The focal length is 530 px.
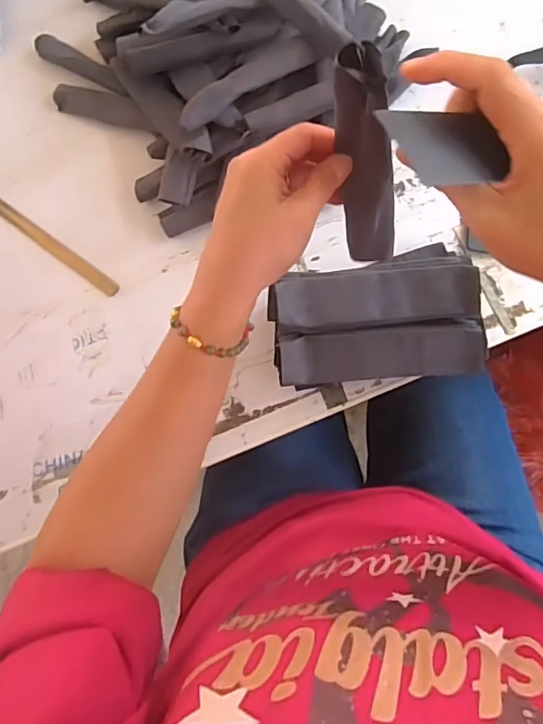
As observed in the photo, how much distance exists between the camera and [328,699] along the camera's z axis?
10.99 inches

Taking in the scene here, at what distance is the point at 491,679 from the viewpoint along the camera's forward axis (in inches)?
11.20

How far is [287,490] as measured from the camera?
62.2cm

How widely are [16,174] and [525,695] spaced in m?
0.65

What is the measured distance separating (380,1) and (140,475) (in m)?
0.60

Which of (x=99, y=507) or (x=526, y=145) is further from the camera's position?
(x=99, y=507)

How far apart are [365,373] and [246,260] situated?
23.1 centimetres

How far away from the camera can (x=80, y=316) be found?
0.59m

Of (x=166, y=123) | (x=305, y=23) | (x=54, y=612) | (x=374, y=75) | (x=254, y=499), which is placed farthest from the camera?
(x=254, y=499)

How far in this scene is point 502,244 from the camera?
24.6 centimetres

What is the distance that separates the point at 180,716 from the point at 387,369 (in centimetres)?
30.1

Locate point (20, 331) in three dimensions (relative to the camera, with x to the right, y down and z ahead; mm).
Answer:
(-257, -43, 593)

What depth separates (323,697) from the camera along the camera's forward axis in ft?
0.92

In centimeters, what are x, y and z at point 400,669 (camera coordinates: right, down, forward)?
(6.6, 14.1, 29.6)

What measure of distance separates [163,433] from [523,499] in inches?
16.18

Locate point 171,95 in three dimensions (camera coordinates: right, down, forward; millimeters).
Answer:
(-110, -296, 543)

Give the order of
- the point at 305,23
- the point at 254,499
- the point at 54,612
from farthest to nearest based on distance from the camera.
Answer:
the point at 254,499
the point at 305,23
the point at 54,612

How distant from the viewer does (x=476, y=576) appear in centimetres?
37.0

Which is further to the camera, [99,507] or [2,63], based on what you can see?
[2,63]

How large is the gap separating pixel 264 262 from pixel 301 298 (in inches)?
6.52

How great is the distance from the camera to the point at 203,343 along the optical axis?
0.33 meters

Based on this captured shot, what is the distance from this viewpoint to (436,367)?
1.602 feet

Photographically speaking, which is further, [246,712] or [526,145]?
[246,712]
